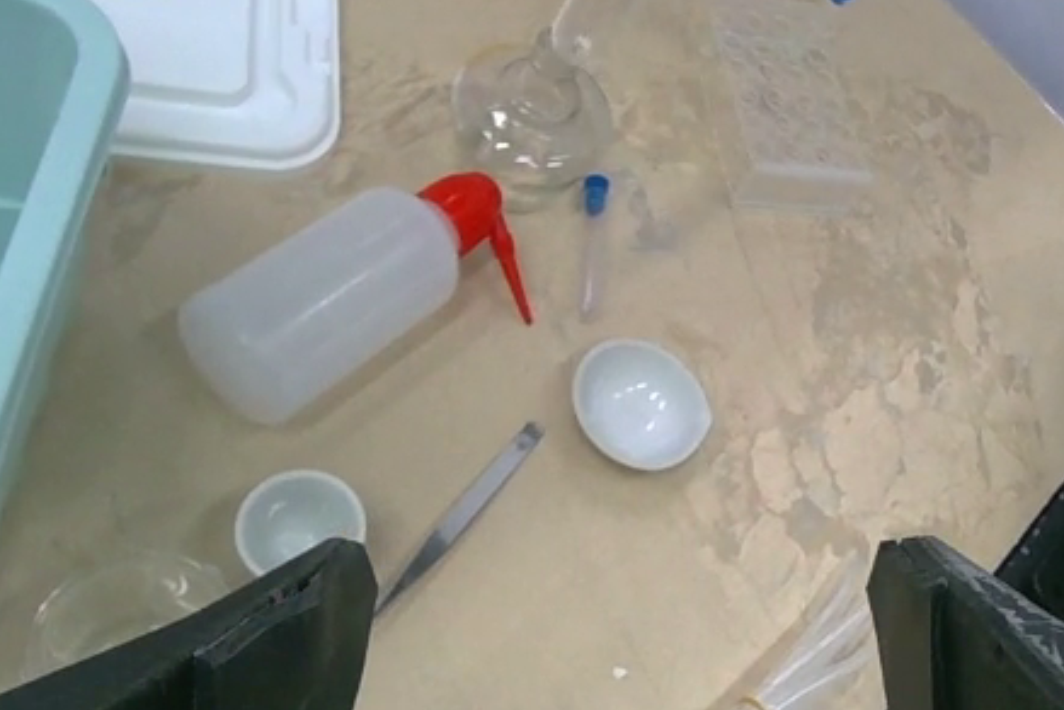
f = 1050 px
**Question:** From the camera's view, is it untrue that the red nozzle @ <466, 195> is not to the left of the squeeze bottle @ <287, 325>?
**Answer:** no

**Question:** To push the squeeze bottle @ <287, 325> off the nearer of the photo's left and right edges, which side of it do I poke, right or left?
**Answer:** right

